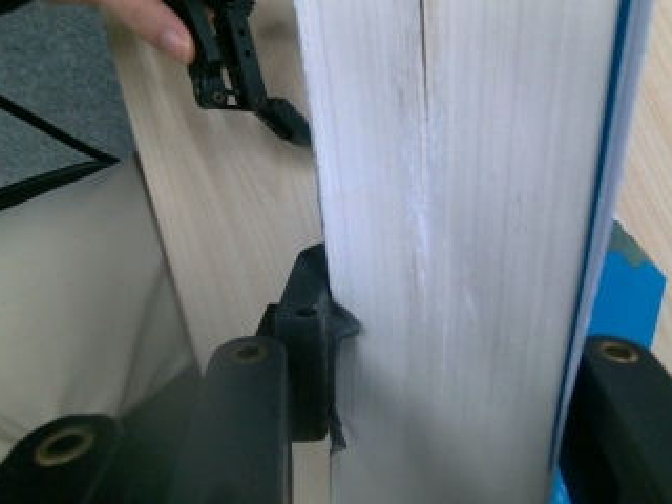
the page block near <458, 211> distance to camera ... 0.068 m
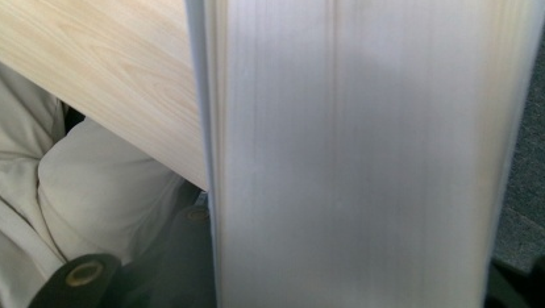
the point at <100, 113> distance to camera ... 0.317 m
